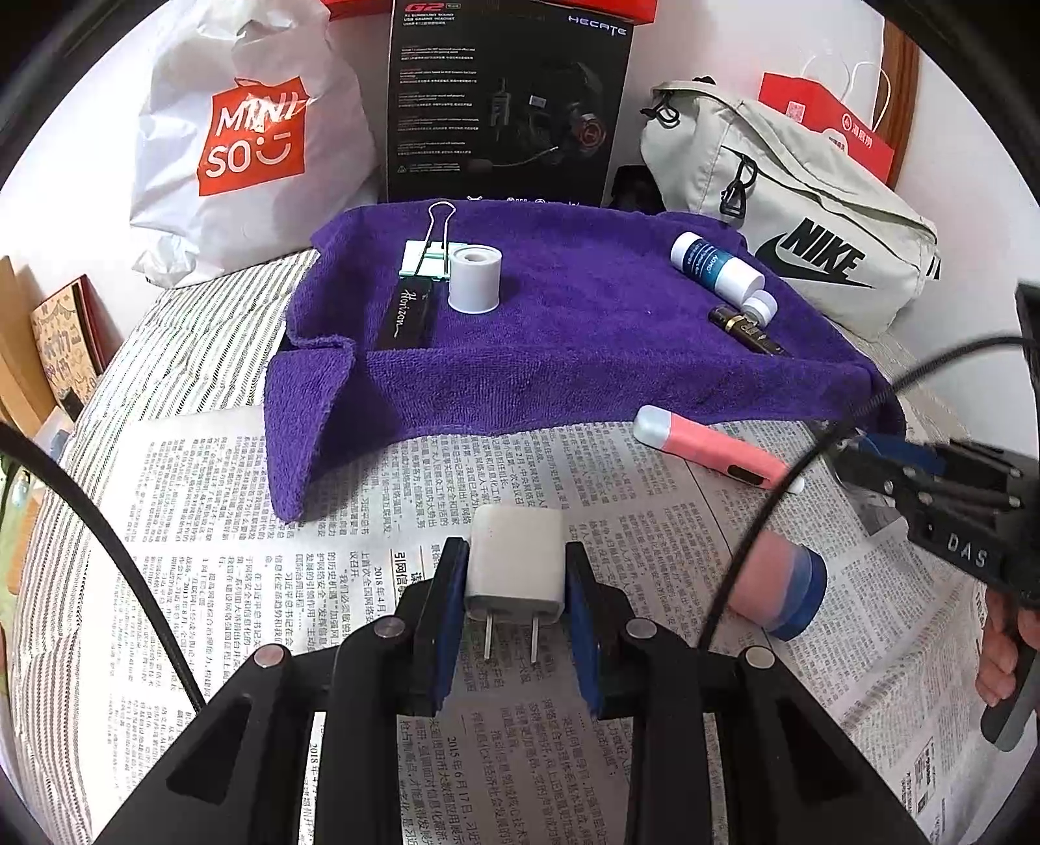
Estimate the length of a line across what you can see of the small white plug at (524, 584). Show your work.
True size ~ 2.6 cm
Edge pixels: (467, 580), (564, 588)
Size in the image = sqrt((564 - 467)**2 + (588 - 580)**2) = 97 px
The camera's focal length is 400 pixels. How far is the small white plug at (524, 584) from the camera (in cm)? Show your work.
Depth = focal length * true size / size in the image = 400 * 2.6 / 97 = 10.7 cm
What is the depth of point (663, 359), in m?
0.147
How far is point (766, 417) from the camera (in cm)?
18.2
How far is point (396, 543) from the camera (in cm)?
12.8
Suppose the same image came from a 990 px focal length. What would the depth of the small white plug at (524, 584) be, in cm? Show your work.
Depth = focal length * true size / size in the image = 990 * 2.6 / 97 = 26.5 cm
